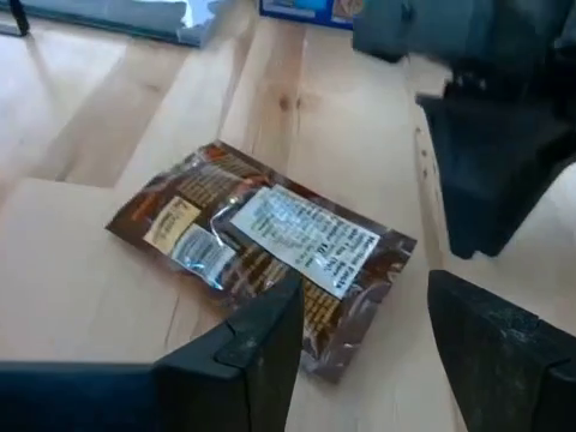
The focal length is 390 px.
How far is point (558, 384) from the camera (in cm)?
5.4
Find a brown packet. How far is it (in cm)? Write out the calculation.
Pixel: (240, 227)
Endpoints: (147, 184), (374, 313)
Size in the image = √((374 - 147)² + (313 - 184)²) = 261 px
True size ≈ 12.4 cm
Distance from the camera = focal length · true size / size in the image = 390 · 12.4 / 261 = 18.5 cm
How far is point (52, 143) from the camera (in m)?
0.216
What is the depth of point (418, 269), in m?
0.202
